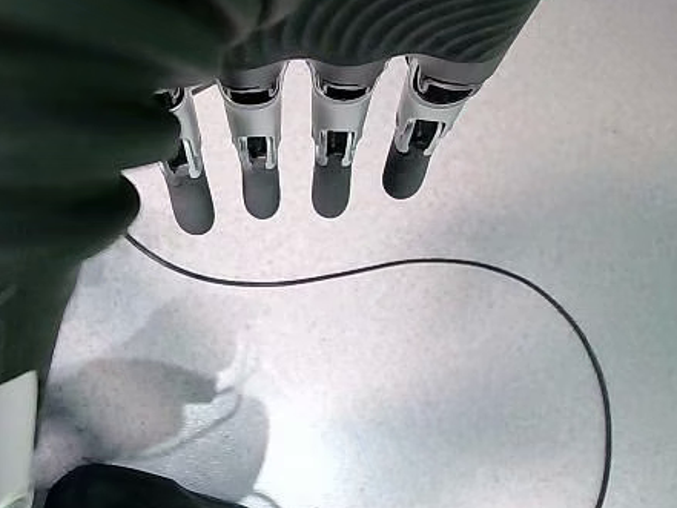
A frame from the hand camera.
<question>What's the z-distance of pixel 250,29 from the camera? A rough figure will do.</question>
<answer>67 mm.</answer>
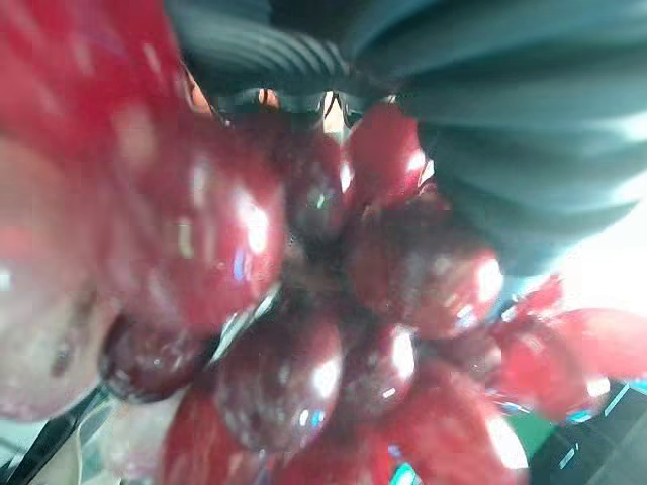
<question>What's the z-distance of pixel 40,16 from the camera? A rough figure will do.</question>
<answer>52 mm.</answer>
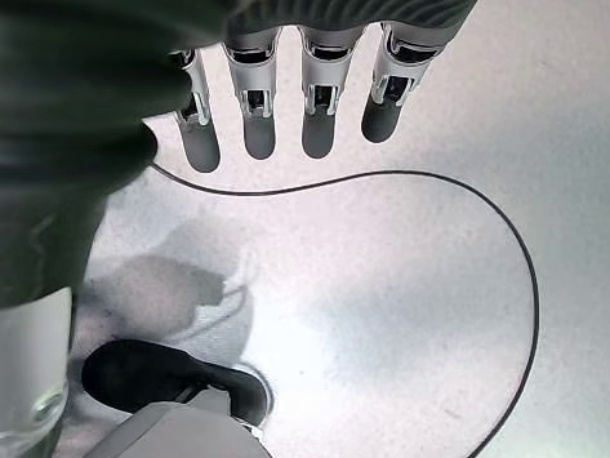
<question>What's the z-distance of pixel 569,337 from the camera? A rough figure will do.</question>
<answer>558 mm.</answer>
